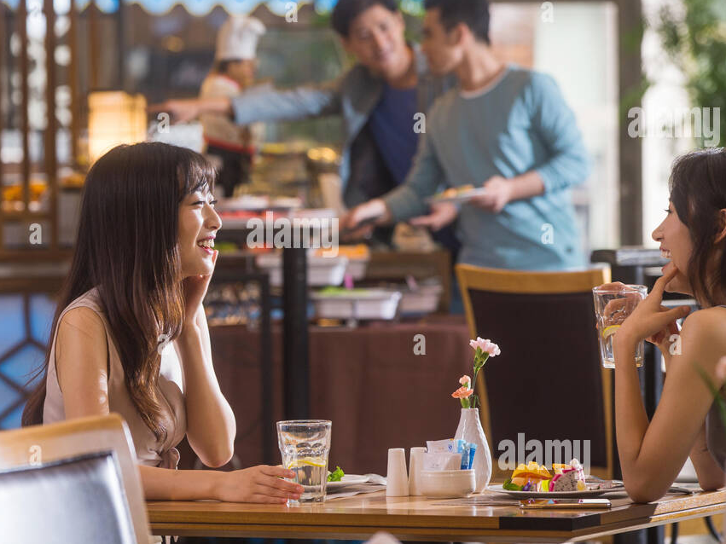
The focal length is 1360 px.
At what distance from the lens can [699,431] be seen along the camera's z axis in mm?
2329

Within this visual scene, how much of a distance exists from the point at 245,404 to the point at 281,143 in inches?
181

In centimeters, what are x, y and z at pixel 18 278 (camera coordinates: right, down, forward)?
(-133, 2, 518)

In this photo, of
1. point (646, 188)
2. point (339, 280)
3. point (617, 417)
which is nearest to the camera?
point (617, 417)

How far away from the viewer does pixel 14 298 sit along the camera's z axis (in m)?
5.23

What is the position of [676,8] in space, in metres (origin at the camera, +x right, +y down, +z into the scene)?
(1.93, -1.63, 8.52)

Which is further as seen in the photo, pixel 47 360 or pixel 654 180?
pixel 654 180

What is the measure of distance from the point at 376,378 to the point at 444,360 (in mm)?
229

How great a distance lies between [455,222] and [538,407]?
1395mm

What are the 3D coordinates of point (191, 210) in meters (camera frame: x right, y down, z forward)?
(-0.32, -0.12, 2.54)

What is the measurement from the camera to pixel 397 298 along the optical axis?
4.59 metres

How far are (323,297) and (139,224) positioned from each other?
2.00 meters

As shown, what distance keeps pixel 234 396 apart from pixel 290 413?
268mm

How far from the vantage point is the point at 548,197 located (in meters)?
4.66

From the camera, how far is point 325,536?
215cm

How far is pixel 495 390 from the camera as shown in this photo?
382 cm

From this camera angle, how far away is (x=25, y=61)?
14.7ft

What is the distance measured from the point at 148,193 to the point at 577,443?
1.69 metres

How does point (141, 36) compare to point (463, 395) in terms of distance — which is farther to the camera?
point (141, 36)

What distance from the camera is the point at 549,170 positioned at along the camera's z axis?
15.2 ft

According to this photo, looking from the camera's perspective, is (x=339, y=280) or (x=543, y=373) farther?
(x=339, y=280)

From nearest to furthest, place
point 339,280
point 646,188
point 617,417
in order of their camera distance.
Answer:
point 617,417 < point 339,280 < point 646,188

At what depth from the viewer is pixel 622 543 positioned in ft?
10.7
